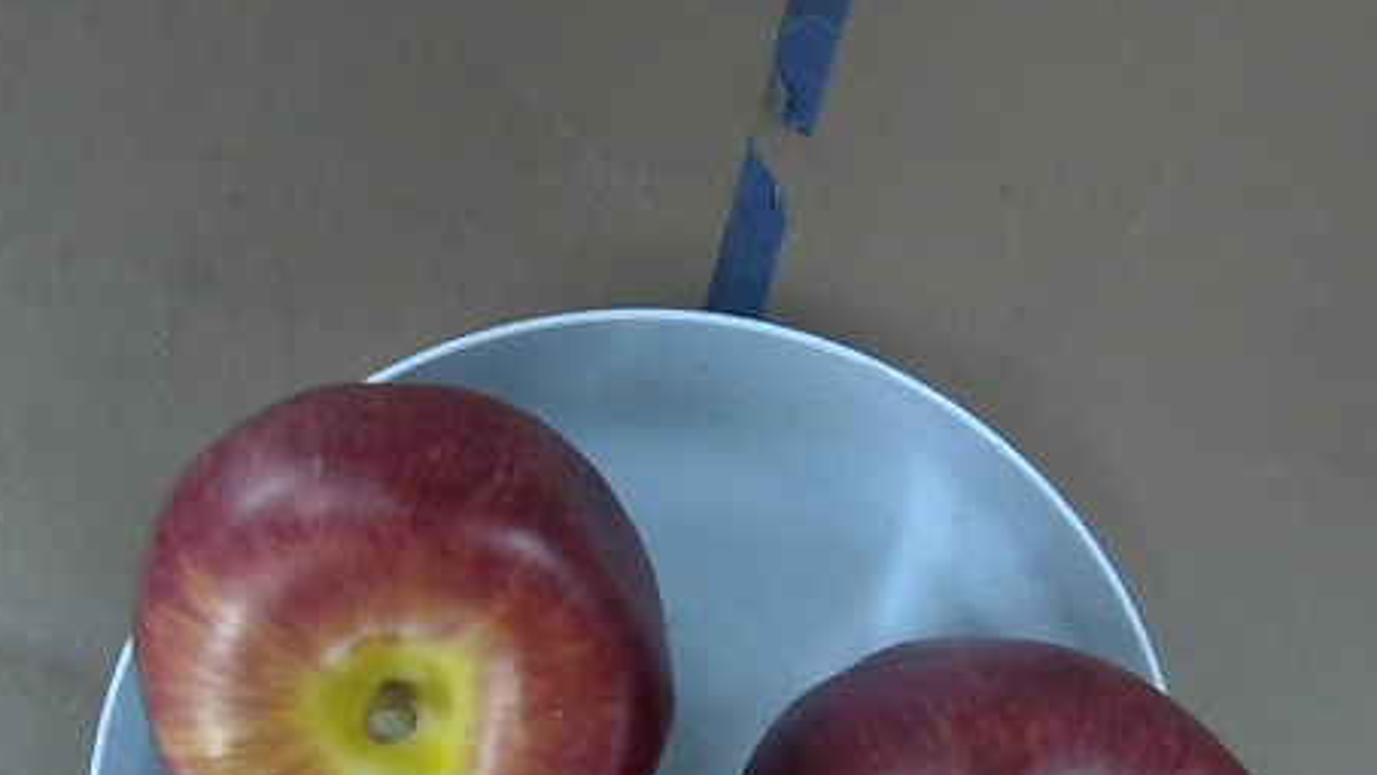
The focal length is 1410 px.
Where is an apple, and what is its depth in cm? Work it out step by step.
Pixel: (402, 661)
Edge pixels: (160, 754), (636, 532)
Size in pixels = √((636 - 160)² + (754 - 532)²) = 525 px
Physical size ≈ 6.9 cm
Depth = focal length × physical size / size in pixels = 1410 × 6.9 / 525 = 18.5 cm
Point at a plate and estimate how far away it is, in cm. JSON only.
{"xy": [828, 515], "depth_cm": 23.5}
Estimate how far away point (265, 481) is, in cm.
17.8
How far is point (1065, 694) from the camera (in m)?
0.192
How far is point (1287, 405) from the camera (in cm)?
24.0
